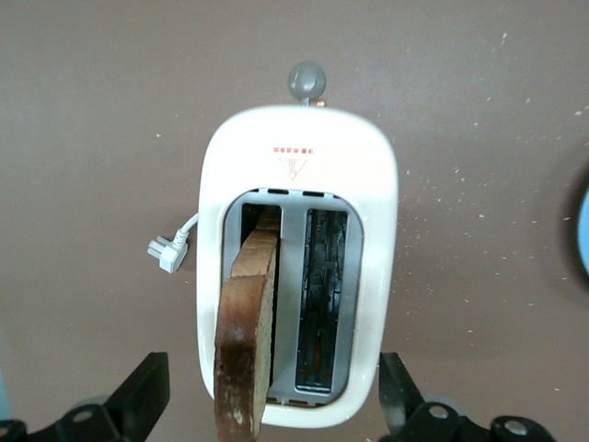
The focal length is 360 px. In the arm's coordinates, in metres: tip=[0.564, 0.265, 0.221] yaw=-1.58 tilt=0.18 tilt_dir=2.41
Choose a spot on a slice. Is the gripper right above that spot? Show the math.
Slice: pixel (246, 341)
Where the gripper would land: (294, 295)
Error right in the image ≈ -0.013 m
Error up in the image ≈ 0.011 m (measured in the arm's xy plane; from this camera angle, the point appears below the landing spot)
Image right, in the arm's axes = (cos(yaw), sin(yaw)) = (cos(-1.58), sin(-1.58)) = (-0.009, -1.000)
Image up, in the arm's axes = (-sin(yaw), cos(yaw)) = (1.000, -0.009)
Move = error right × image right + error up × image up = -0.013 × (-0.009, -1.000) + 0.011 × (1.000, -0.009) = (0.011, 0.013) m
Target = tip + move = (0.564, 0.265) + (0.011, 0.013) = (0.575, 0.278) m
Distance to move = √(0.011² + 0.013²) = 0.017 m
Lined up (within 0.02 m)? 0.017 < 0.02, so yes
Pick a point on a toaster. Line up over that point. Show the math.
Toaster: pixel (298, 198)
Where the gripper would land: (294, 295)
Error right in the image ≈ 0.003 m
Error up in the image ≈ 0.064 m
Image right, in the arm's axes = (cos(yaw), sin(yaw)) = (cos(-1.58), sin(-1.58)) = (-0.009, -1.000)
Image up, in the arm's axes = (-sin(yaw), cos(yaw)) = (1.000, -0.009)
Move = error right × image right + error up × image up = 0.003 × (-0.009, -1.000) + 0.064 × (1.000, -0.009) = (0.064, -0.004) m
Target = tip + move = (0.564, 0.265) + (0.064, -0.004) = (0.628, 0.261) m
Distance to move = √(0.064² + (-0.004)²) = 0.064 m
Already lined up (within 0.02 m)? 0.064 ≥ 0.02, so no
